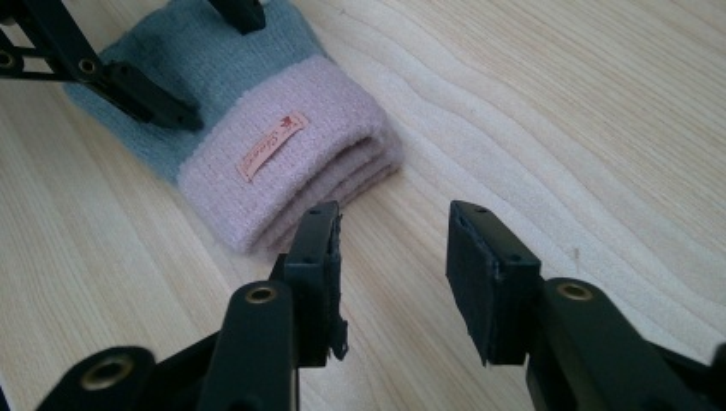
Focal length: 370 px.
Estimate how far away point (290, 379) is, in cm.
5.0
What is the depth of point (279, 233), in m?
0.148
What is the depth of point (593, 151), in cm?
15.9
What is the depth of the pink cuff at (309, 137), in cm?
14.8
